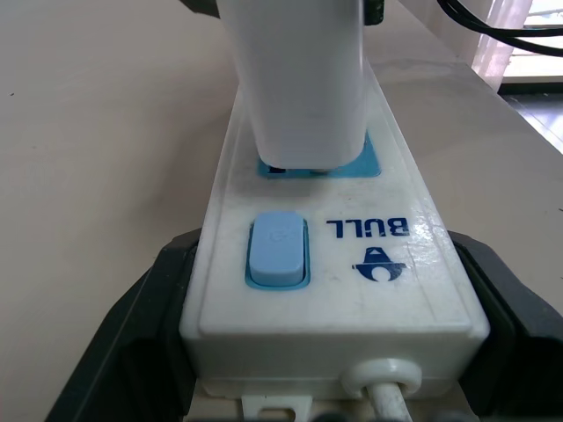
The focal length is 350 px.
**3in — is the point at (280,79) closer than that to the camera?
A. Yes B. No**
A

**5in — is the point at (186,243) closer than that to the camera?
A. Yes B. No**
A

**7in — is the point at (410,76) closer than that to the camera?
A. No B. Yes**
A

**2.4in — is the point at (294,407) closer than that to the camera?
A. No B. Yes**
A

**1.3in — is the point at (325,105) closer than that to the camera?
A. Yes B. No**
B

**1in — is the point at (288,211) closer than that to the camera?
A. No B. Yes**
A

